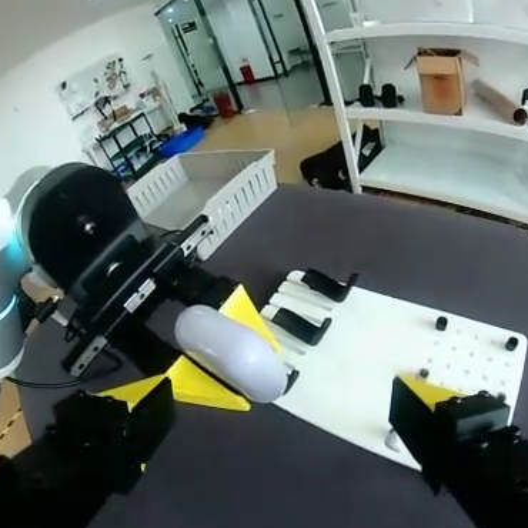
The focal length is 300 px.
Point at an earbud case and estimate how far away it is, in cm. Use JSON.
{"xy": [230, 351], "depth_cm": 11.1}
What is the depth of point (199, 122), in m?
4.01
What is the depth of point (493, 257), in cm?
31.9
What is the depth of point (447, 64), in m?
0.83
